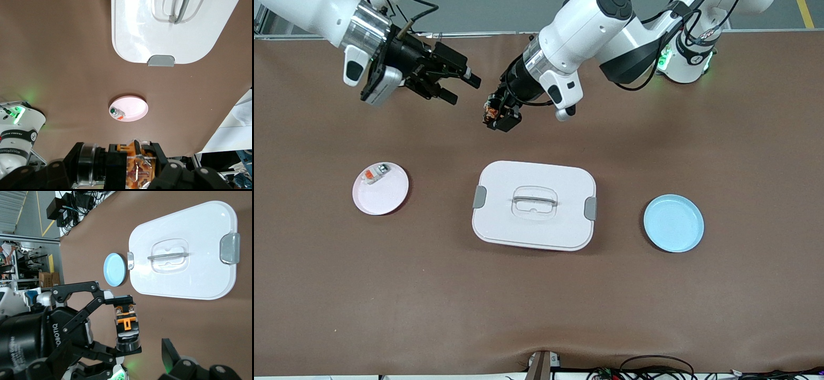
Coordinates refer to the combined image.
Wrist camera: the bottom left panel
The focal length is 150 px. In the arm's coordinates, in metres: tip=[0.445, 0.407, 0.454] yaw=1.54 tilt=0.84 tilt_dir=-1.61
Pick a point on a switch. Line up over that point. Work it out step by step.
Switch: pixel (126, 327)
Going straight down, the gripper lands at: (230, 293)
Gap right in the picture ~ -0.020 m
Gap up in the picture ~ 0.002 m
Picture right, in the arm's axes = (cos(yaw), sin(yaw)) = (cos(1.54), sin(1.54)) = (0.031, 1.000)
Picture up, in the arm's axes = (-sin(yaw), cos(yaw)) = (-1.000, 0.031)
Move = gap right * picture right + gap up * picture up = -0.020 * (0.031, 1.000) + 0.002 * (-1.000, 0.031) = (-0.003, -0.020) m
New position = tip + move = (0.445, 0.407) + (-0.003, -0.020) = (0.442, 0.387) m
Distance to move = sqrt((-0.003)**2 + (-0.020)**2) = 0.02022 m
Lined up to begin with (within 0.02 m)? 0.02022 >= 0.02, so no
